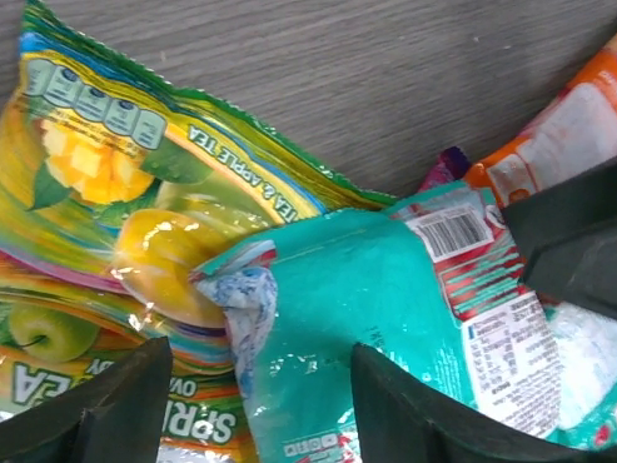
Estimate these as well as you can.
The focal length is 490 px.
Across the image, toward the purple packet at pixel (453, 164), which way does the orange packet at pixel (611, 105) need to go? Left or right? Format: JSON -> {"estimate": "left"}
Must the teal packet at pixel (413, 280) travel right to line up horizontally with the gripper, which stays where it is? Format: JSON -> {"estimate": false}
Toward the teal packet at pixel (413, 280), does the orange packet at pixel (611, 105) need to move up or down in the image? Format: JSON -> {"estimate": "down"}
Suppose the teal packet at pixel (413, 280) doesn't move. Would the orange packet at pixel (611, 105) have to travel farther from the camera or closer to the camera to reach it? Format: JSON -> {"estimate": "closer"}
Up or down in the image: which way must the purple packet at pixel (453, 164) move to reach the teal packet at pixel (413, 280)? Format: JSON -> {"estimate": "down"}
